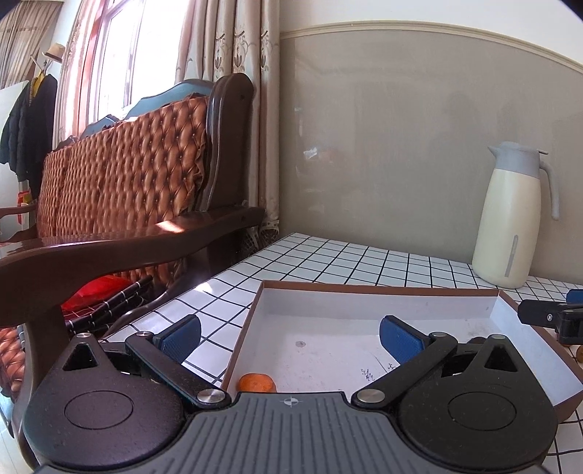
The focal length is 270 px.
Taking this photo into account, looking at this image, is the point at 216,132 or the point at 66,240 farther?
the point at 216,132

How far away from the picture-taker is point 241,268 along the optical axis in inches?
18.21

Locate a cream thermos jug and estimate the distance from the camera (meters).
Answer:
(512, 218), 0.367 meters

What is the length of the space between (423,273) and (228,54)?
714 millimetres

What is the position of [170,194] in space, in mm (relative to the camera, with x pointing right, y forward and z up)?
(-277, 574, 132)

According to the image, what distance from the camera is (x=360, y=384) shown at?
0.723 feet

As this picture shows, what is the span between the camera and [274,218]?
27.68 inches

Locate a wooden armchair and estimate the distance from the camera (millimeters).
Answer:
(120, 204), 668 millimeters

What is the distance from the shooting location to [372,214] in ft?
2.04

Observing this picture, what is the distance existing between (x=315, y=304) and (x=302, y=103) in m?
0.53

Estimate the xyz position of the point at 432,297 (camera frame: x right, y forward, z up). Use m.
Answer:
(0.176, 0.306, -0.057)

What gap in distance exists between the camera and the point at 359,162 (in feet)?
1.98

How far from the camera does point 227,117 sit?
1.798ft

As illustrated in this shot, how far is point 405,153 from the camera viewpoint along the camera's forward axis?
550 millimetres

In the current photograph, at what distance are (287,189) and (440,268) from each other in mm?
422

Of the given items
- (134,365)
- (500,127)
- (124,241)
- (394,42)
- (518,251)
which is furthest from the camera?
(394,42)

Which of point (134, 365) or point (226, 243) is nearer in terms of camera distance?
point (134, 365)

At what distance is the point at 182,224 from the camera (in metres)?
0.47

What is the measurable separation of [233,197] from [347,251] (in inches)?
11.45
